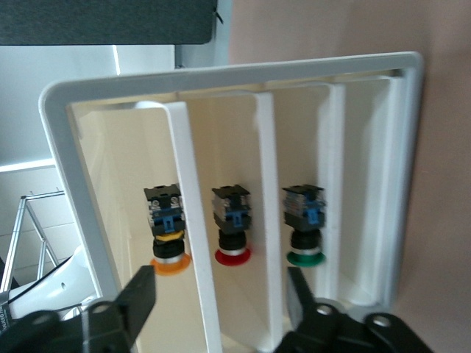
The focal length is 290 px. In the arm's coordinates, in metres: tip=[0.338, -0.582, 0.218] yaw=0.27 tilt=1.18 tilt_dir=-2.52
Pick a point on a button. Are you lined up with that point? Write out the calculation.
Button: at (167, 232)
Where the gripper would land if lowered vertically: (461, 205)
Offset right in the picture ≈ -0.077 m
Offset up in the picture ≈ -0.005 m
Picture right, in the arm's axes = (cos(yaw), sin(yaw)) = (cos(0.27), sin(0.27)) = (0.964, 0.267)
Picture up, in the arm's axes = (-sin(yaw), cos(yaw)) = (-0.267, 0.964)
Move = offset right · picture right + offset up · picture up = -0.077 · (0.964, 0.267) + (-0.005) · (-0.267, 0.964) = (-0.073, -0.025) m
Goal = tip + move = (0.338, -0.582) + (-0.073, -0.025) = (0.265, -0.607) m
Distance to move = √((-0.073)² + (-0.025)²) = 0.077 m
Lined up (within 0.02 m)? 0.077 ≥ 0.02, so no
